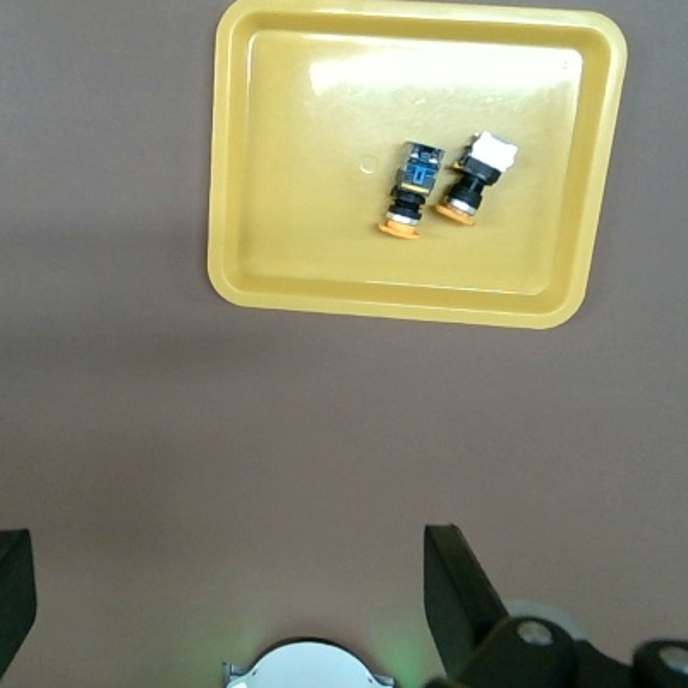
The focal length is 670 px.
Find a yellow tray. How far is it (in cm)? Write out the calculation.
Pixel: (328, 81)
Endpoints: (214, 150), (604, 172)
Apparent size = sqrt((604 - 214)^2 + (172 - 150)^2) = 391 px
Actual size: about 33.1 cm
Depth = focal length * actual size / apparent size = 670 * 33.1 / 391 = 56.7 cm
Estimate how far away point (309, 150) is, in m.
0.59
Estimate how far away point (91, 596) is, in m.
0.72
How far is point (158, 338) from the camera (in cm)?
64.4
